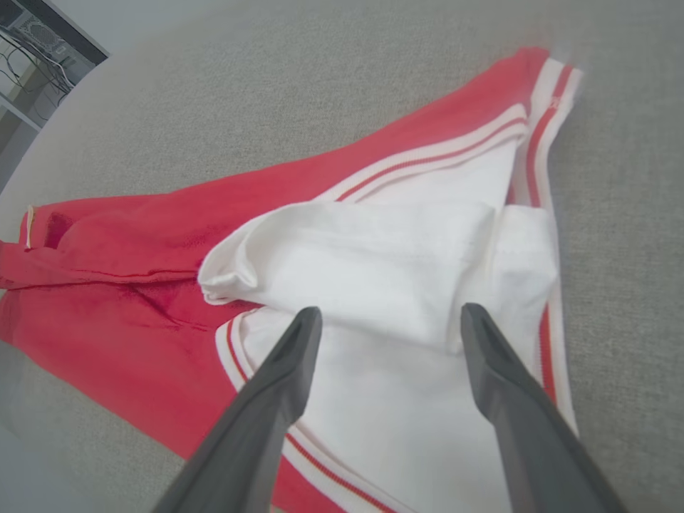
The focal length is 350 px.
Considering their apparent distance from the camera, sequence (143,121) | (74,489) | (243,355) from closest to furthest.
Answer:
(243,355) < (74,489) < (143,121)

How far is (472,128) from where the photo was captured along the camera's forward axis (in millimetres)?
129

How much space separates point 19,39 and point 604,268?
5.921 ft

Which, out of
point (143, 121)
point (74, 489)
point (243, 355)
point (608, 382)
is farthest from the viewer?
point (143, 121)

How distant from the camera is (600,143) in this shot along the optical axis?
0.131 metres

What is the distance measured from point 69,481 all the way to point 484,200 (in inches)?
10.94

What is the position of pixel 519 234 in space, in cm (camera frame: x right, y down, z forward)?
(5.4, -0.7, 10.2)

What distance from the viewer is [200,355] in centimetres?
17.3

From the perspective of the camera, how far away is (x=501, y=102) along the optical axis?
12.6cm

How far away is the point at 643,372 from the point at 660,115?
10.1cm

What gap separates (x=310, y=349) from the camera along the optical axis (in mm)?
93

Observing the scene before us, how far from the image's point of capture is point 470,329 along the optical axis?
0.294 feet

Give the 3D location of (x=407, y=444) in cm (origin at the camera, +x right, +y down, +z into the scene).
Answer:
(2.2, 6.3, 11.2)

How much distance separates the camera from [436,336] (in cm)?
10.5

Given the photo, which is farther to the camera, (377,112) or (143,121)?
(143,121)

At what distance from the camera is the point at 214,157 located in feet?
0.825

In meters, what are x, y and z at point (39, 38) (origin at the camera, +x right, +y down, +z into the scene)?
(-1.002, -0.724, 1.291)

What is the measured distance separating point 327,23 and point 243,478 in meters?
0.281

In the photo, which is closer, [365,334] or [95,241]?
[365,334]

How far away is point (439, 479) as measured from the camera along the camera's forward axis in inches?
4.09

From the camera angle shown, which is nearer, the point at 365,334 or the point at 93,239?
the point at 365,334

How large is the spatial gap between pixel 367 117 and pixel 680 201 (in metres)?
0.145

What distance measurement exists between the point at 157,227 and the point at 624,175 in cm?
22.4
